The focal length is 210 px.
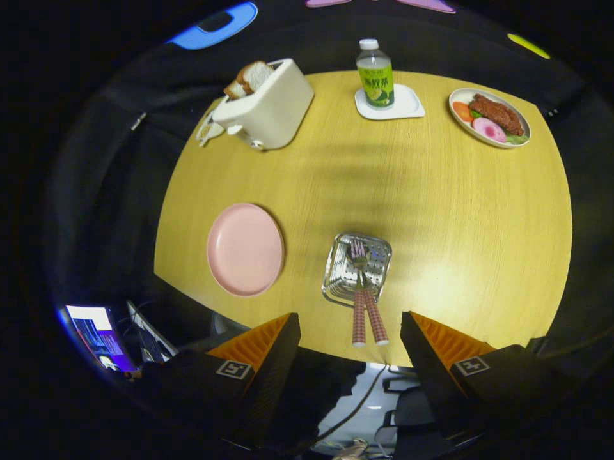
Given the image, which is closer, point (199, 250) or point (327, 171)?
point (327, 171)

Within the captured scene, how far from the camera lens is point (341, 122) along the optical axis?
0.401 m

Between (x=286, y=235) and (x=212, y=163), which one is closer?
(x=286, y=235)

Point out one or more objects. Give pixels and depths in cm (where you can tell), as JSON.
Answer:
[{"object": "wire cutlery holder", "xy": [357, 268]}, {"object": "green-labelled bottle", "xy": [375, 73]}, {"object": "spoon", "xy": [375, 316]}, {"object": "table", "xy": [462, 211], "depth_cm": 27.5}, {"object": "pink plate", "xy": [245, 249], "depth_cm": 43.0}, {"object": "white coaster", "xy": [403, 106], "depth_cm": 33.9}]

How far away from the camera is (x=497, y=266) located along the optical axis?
233mm

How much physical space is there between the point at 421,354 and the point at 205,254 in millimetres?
524

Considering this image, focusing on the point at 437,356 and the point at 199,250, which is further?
the point at 199,250

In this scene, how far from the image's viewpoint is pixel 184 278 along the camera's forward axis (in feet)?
1.740

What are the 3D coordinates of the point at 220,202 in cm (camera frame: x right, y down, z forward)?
(-22.0, -7.8, 49.6)

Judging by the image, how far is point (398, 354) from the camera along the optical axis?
10.98 inches

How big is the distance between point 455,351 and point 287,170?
0.435 metres

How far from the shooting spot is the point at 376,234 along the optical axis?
33.3 cm

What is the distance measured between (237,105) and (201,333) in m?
1.756

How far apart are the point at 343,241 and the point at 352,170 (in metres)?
0.186

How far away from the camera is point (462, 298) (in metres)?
0.252

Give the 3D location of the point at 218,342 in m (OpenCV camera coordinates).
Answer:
(-0.670, 0.866, 1.166)

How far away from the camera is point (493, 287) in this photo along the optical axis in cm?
23.0

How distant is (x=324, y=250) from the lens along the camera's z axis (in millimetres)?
367
